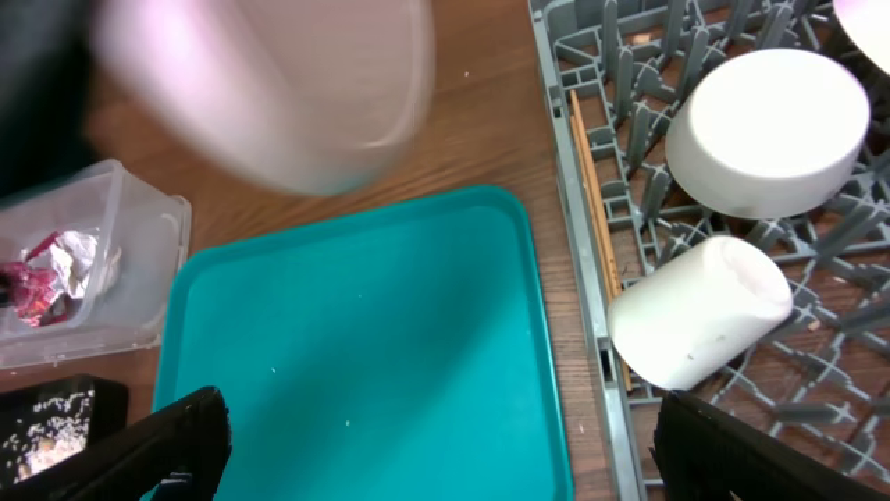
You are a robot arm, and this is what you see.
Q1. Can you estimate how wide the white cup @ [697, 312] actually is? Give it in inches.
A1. 2.5 in

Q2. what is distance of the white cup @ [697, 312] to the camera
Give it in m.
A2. 0.251 m

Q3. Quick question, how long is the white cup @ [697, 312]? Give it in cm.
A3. 9.9 cm

